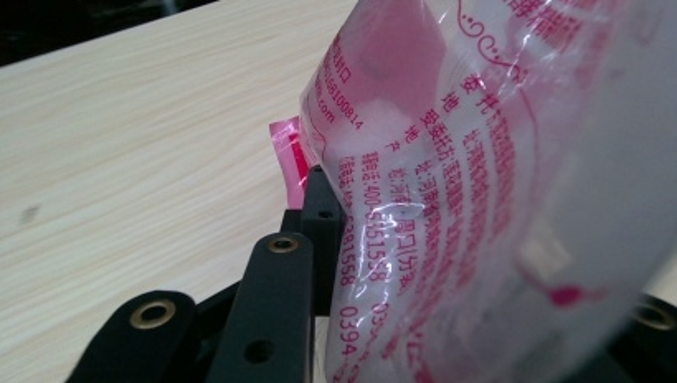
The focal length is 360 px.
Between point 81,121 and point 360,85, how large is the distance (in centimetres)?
29.3

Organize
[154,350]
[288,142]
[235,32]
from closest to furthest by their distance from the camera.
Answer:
1. [154,350]
2. [288,142]
3. [235,32]

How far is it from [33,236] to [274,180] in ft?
0.51

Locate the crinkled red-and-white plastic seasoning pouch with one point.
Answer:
[487, 198]

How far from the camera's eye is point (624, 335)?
0.05 m

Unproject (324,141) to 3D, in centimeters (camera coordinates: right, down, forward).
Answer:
(-0.4, -1.5, 10.8)

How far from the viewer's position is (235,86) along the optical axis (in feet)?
1.01

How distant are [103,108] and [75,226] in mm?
123

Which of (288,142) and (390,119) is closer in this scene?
(390,119)

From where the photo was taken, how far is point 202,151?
26.3 centimetres

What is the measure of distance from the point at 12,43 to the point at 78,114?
1625 millimetres

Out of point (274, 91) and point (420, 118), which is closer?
point (420, 118)

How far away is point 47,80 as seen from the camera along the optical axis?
0.33 metres

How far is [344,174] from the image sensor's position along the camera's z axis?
9.4 centimetres

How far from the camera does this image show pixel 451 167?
0.08 metres

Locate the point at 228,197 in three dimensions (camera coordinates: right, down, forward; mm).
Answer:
(-72, 4, 235)

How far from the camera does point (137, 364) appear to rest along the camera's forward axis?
49 mm

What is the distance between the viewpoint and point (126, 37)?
372 millimetres
